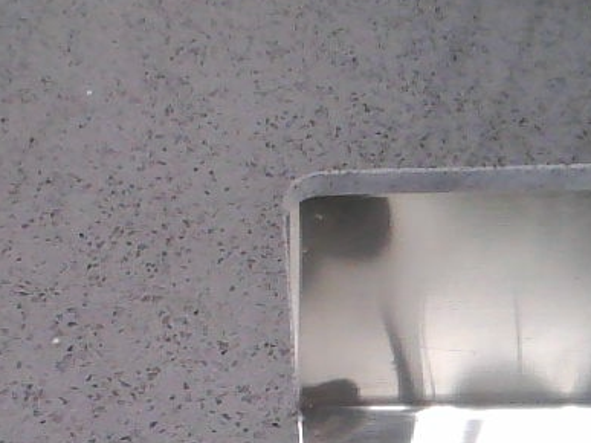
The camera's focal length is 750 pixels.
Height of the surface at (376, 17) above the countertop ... 0 mm.
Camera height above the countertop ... 231 mm.
